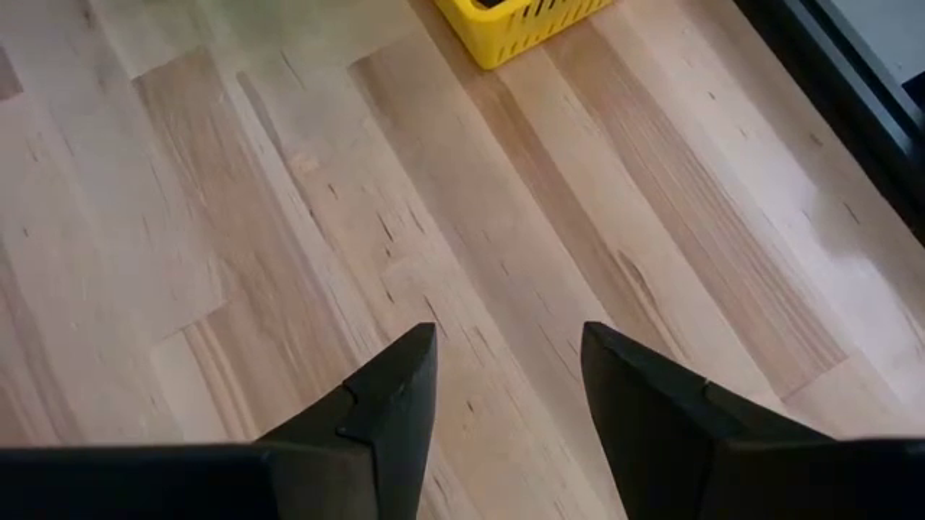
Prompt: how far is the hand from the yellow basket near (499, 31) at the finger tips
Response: About 131 millimetres

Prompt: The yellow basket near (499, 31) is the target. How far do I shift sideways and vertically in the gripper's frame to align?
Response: Left by 1 millimetre, then up by 76 millimetres

